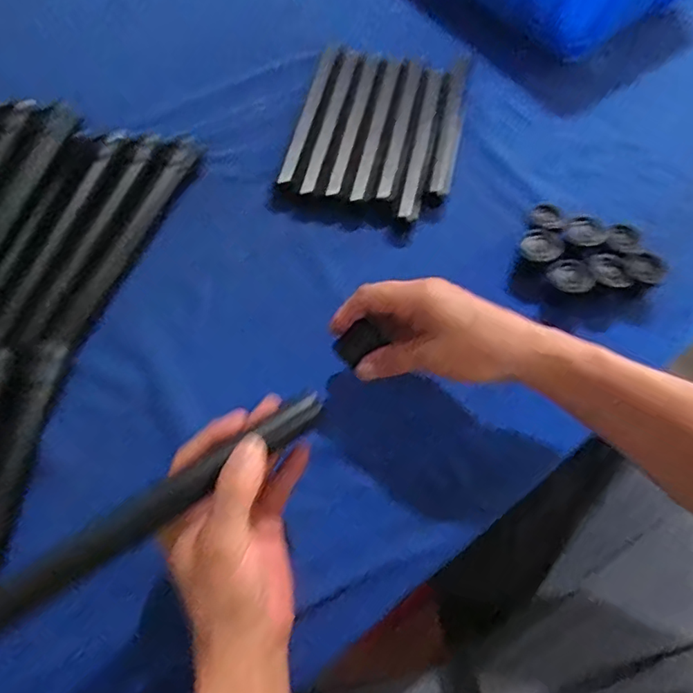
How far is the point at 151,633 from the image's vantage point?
36.9cm

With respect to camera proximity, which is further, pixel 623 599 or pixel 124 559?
pixel 623 599

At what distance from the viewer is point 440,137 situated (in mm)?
580

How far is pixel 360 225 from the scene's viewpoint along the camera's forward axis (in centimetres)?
52.8

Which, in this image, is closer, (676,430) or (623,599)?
(676,430)

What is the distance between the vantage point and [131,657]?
36.6 centimetres

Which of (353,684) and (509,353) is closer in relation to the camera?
(509,353)

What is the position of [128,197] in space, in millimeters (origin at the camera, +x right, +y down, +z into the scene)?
(-210, -144, 528)

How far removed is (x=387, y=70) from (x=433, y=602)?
0.558 meters

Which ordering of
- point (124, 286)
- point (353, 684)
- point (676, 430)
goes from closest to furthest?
1. point (676, 430)
2. point (353, 684)
3. point (124, 286)

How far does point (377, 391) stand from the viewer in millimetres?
463

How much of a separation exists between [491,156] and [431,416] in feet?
1.031

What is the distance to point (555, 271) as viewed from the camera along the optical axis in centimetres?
49.7

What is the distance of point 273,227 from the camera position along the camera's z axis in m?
0.543

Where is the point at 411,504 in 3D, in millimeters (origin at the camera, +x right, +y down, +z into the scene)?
(51, 124, 429)

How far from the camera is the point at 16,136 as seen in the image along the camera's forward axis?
0.496 meters

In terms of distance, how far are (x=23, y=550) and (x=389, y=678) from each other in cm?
30.6

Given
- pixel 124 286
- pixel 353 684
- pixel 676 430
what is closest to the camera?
pixel 676 430

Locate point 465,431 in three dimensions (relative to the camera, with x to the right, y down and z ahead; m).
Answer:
(0.097, 0.070, 0.445)

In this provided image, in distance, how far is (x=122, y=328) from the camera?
49.0 cm

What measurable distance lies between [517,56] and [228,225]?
50.8 centimetres

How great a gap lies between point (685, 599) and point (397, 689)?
0.263 metres

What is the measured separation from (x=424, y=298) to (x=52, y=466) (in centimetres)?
31.2
